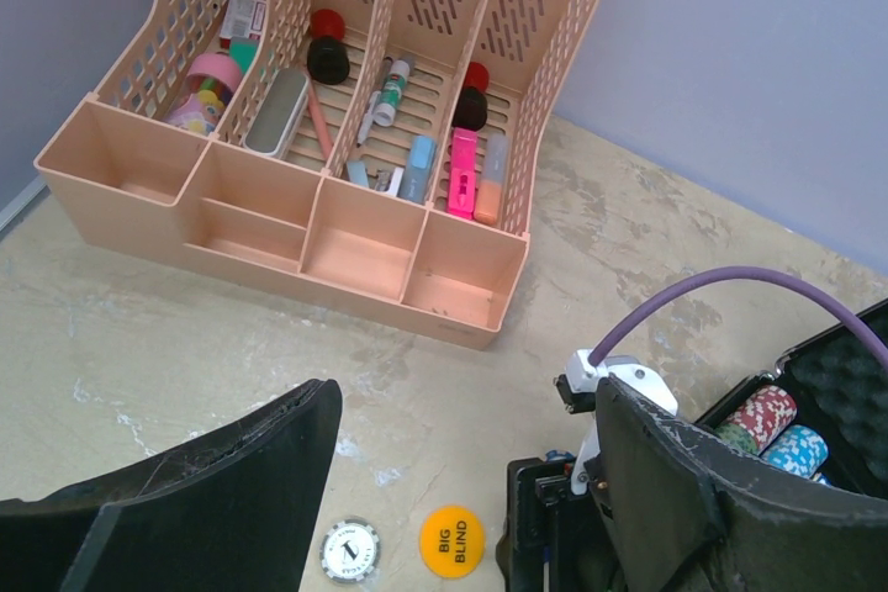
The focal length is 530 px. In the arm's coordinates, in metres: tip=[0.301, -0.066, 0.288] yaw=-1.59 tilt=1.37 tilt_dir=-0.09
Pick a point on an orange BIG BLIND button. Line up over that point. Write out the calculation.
Orange BIG BLIND button: at (452, 533)
Going straight down, the gripper lands at: (359, 520)
Error right in the image ≈ 0.067 m
Error up in the image ≈ -0.006 m
Image right, in the arm's axes = (cos(yaw), sin(yaw)) = (cos(-1.59), sin(-1.59)) = (-0.019, -1.000)
Image up, in the arm's axes = (-sin(yaw), cos(yaw)) = (1.000, -0.019)
Move = error right × image right + error up × image up = 0.067 × (-0.019, -1.000) + (-0.006) × (1.000, -0.019) = (-0.007, -0.067) m
Target = tip + move = (0.301, -0.066) + (-0.007, -0.067) = (0.294, -0.133) m
Distance to move = √((-0.007)² + (-0.067)²) = 0.067 m
Already lined up (within 0.02 m)? 0.067 ≥ 0.02, so no
